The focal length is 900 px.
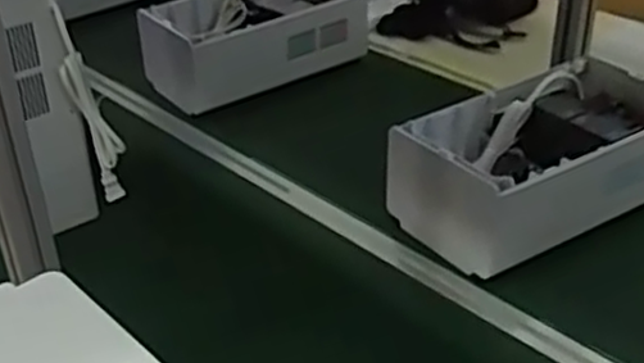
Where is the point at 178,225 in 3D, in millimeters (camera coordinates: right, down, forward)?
(-190, 58, 1180)

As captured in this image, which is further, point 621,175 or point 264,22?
point 264,22

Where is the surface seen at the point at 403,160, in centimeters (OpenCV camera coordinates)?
(10.3, -2.5, 117.6)

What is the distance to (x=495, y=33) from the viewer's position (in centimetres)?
168.2

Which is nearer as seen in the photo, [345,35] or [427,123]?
[427,123]

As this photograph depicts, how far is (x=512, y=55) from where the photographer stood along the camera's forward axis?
164.1 centimetres

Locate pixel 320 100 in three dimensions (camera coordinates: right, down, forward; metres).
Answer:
(-0.005, -0.137, 1.555)

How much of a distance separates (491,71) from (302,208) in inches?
20.59

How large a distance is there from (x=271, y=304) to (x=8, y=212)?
0.425 m

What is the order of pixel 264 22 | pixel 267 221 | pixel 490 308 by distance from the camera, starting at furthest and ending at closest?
pixel 264 22 > pixel 267 221 > pixel 490 308

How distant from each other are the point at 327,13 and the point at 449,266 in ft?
1.868

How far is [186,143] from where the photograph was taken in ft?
4.645

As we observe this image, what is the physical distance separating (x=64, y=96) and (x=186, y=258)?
264mm

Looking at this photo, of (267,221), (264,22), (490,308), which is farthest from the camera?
(264,22)

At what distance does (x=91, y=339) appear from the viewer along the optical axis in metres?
0.496

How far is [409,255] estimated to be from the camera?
116.3 cm

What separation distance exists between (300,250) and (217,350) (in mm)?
172

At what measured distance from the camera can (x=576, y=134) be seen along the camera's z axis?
1.212 metres

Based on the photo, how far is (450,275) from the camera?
1.121m

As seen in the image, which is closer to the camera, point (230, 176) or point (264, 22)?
point (230, 176)

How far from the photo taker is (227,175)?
1.283 meters

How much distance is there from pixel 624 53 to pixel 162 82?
80.8 cm

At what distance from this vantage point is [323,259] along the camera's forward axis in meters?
1.160
